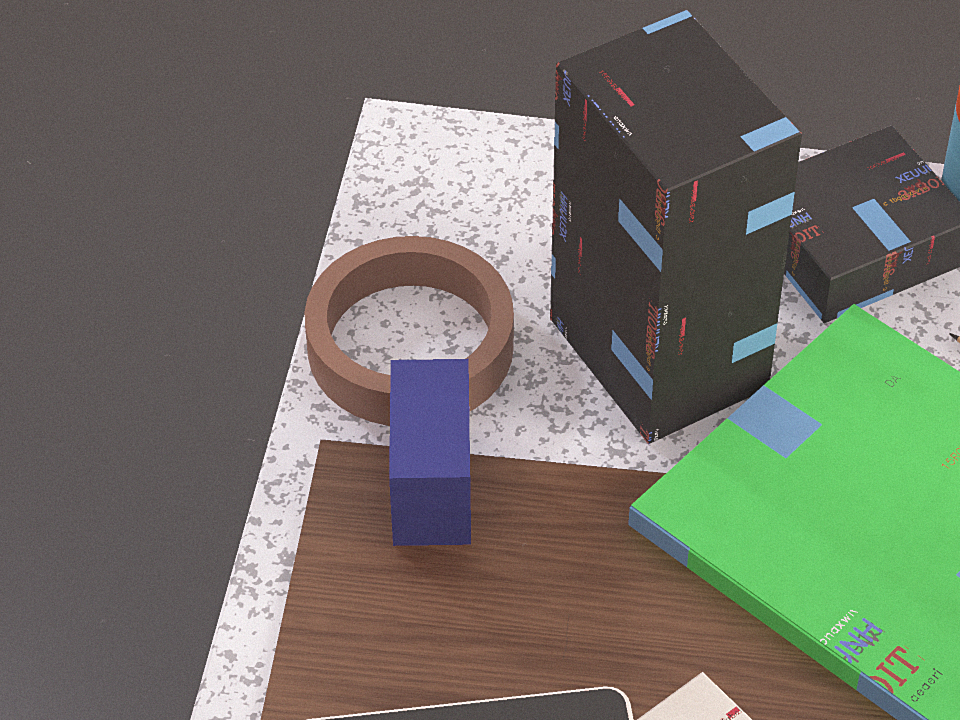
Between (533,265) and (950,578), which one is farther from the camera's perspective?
(533,265)

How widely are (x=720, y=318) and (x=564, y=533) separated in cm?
11.6

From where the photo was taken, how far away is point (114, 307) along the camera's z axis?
2115 millimetres

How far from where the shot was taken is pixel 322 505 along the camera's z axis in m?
1.118

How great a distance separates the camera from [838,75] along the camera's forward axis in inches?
90.10

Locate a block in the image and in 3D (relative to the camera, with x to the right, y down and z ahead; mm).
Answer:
(430, 452), at (-21, 39, 1075)

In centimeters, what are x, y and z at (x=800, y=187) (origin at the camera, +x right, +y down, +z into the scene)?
(15.3, -8.2, 120.0)

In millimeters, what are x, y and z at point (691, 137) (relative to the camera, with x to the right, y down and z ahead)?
(87, -91, 1032)

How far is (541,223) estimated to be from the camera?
1230mm

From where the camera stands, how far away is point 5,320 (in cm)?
210.6

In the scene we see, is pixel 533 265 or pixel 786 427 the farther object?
pixel 533 265

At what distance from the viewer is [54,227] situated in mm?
2174

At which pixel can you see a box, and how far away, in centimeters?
(669, 222), 102.9 centimeters

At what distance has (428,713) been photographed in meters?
1.039

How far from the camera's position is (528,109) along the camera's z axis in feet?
7.424

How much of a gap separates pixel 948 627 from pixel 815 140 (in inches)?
48.08

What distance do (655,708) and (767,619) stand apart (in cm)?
24.0

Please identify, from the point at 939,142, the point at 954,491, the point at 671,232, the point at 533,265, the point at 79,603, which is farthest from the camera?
the point at 939,142

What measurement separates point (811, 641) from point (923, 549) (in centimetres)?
6.9
